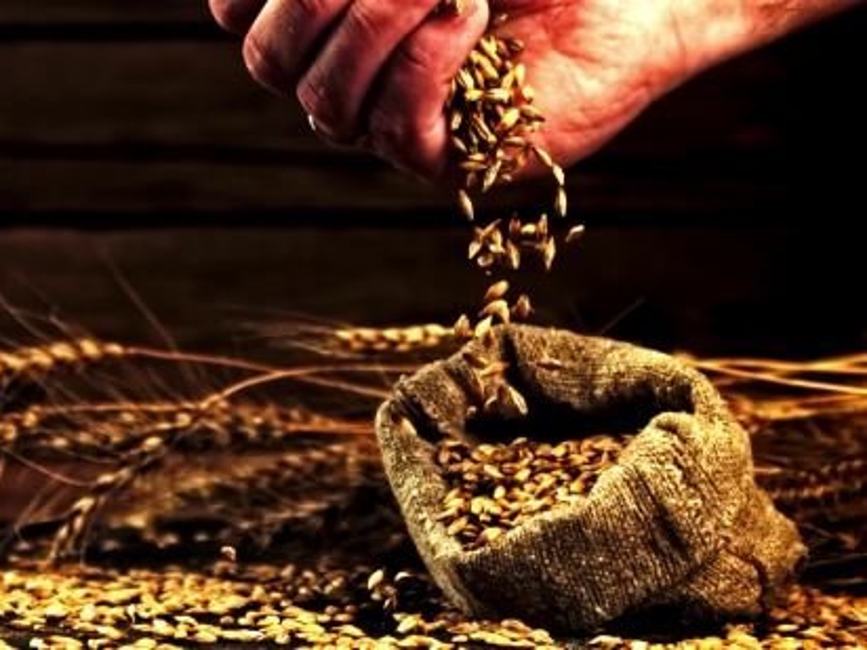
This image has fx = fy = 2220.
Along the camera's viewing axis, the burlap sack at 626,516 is 582 mm out.
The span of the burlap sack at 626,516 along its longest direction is 120 mm.
